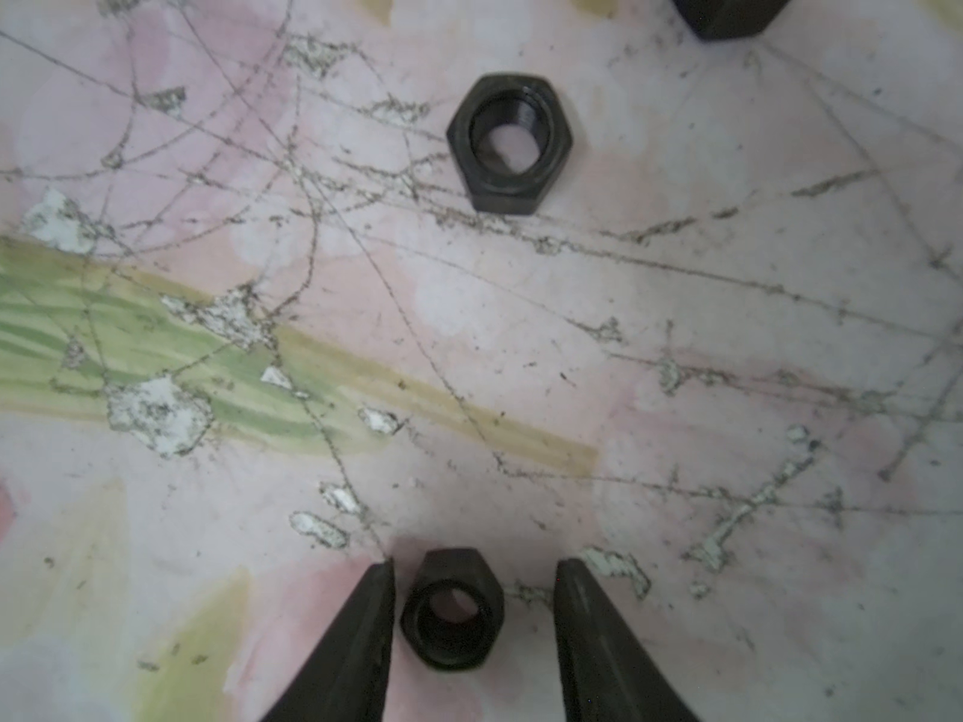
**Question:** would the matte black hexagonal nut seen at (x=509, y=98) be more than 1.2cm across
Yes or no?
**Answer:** yes

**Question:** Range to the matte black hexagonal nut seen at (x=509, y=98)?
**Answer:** Looks like 8.3cm.

